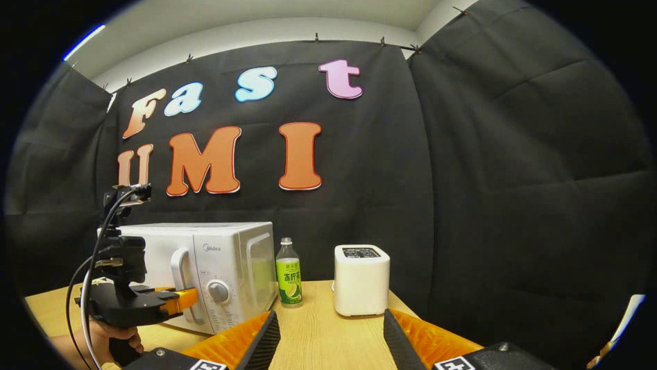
> How far is point 400,71 beyond point 449,144 as seen from the camera, in centimetres? A rough figure will do.
17 centimeters
> Report the depth value at point 465,186. Use centimetres. A rough figure will do.
70 centimeters
> Camera-to-point 433,80 range, in centimetres? A rough figure will do.
86 centimeters
> Estimate the camera's range to point 372,225. Use centimetres. A rough figure will do.
81 centimeters
> I'd like the distance from the camera to point 286,53. Use centimetres. A rough figure will do.
93 centimeters
> I'd like to know the distance between point 465,186 and point 286,53. Use centimetres. A rough figure will do.
107 centimeters
> Measure point 400,71 to point 449,144, straight line. Use centimetres. A rough figure will do.
52 centimeters
